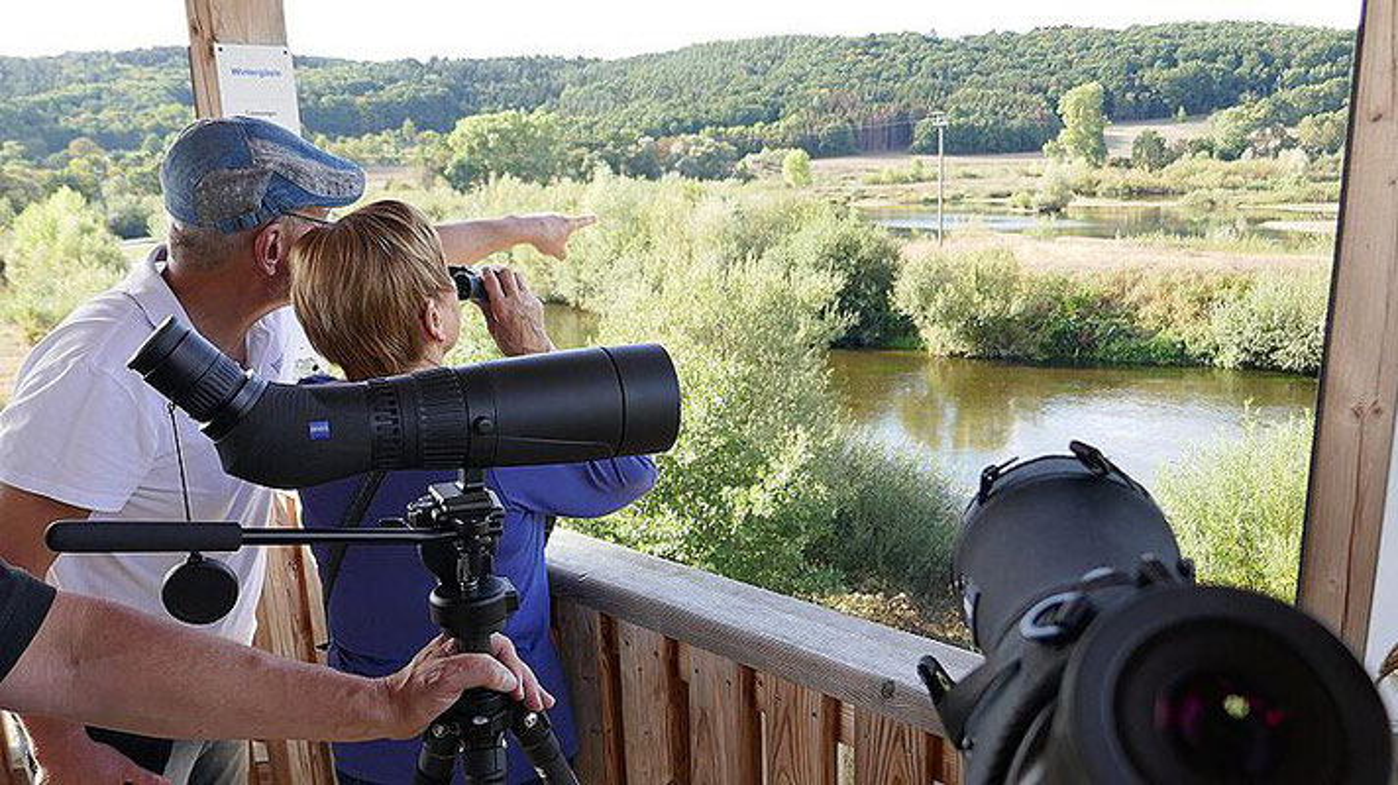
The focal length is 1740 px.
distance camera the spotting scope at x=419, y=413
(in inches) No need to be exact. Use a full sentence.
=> The z-distance from the camera to the spotting scope at x=419, y=413 is 47 inches.
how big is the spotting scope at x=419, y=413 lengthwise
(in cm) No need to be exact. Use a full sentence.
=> From one end to the other, the spotting scope at x=419, y=413 is roughly 38 centimeters.
